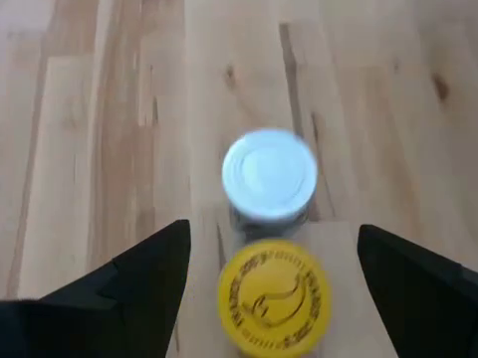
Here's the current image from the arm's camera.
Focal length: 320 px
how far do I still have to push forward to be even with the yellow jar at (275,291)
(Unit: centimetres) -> 1.2
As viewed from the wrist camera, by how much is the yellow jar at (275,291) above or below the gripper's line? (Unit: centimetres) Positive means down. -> +3.3
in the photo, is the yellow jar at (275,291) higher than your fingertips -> no
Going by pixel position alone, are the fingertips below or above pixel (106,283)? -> above
